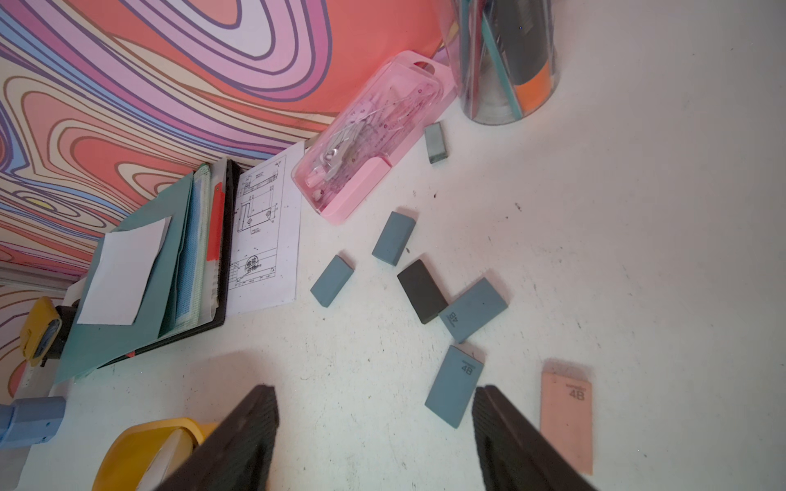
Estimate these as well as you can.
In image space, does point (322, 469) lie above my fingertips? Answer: no
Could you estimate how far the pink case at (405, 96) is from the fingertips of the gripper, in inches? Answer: roughly 11.7 in
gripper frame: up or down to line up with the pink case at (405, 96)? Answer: up
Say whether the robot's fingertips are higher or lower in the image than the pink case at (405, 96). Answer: lower
